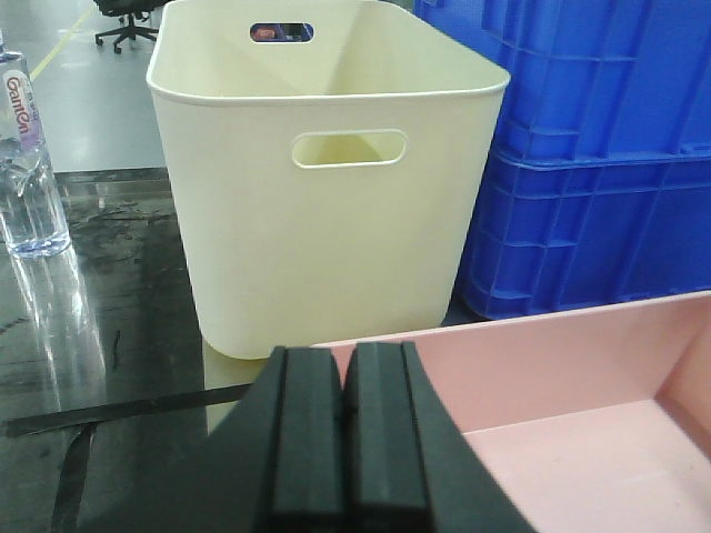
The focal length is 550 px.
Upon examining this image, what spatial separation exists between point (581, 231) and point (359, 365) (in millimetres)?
432

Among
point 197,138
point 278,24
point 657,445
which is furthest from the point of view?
point 278,24

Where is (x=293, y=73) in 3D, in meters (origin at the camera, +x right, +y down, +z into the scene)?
(-0.064, -0.205, 0.675)

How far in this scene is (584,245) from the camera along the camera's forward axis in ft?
1.615

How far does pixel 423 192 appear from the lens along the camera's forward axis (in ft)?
1.298

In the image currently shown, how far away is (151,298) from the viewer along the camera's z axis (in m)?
0.539

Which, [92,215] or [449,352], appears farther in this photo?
[92,215]

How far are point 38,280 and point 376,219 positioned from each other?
371 millimetres

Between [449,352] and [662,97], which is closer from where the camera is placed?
[449,352]

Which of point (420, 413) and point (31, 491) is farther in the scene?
point (31, 491)

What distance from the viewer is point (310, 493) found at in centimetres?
7.1

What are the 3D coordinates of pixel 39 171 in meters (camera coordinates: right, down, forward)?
(-0.304, -0.069, 0.548)

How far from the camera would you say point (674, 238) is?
1.702 feet

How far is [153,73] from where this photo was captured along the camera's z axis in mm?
373

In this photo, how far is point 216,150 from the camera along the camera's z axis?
34.3cm

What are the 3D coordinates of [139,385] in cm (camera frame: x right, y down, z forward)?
(-16.5, 11.6, 44.1)

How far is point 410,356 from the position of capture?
10.0cm

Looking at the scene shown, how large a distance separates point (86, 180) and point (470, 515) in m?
0.789

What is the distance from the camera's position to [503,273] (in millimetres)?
494

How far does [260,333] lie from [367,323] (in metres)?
0.088

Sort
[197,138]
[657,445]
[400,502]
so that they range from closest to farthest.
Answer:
[400,502], [197,138], [657,445]

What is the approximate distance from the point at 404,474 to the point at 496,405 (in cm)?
34.6

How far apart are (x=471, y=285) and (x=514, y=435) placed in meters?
0.156
